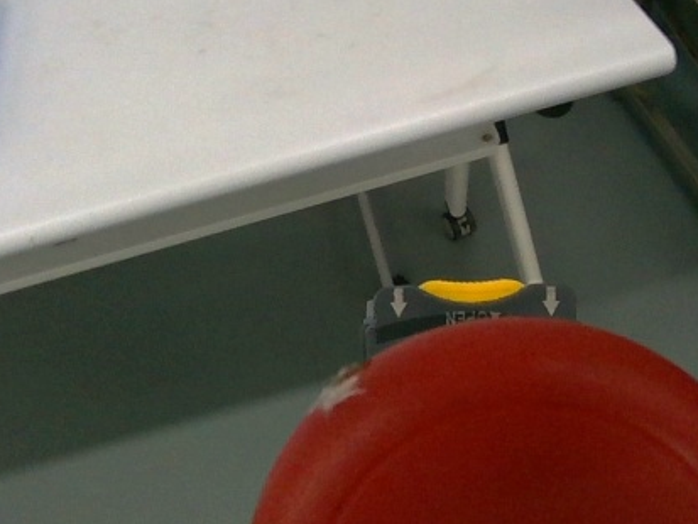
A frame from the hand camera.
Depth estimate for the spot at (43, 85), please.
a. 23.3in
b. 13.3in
a.
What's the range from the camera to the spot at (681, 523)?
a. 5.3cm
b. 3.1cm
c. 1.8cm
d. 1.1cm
a.
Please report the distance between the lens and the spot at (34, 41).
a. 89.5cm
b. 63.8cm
b.
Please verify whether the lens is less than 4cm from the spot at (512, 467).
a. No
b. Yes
a.
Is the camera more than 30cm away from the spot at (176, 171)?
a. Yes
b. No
a.
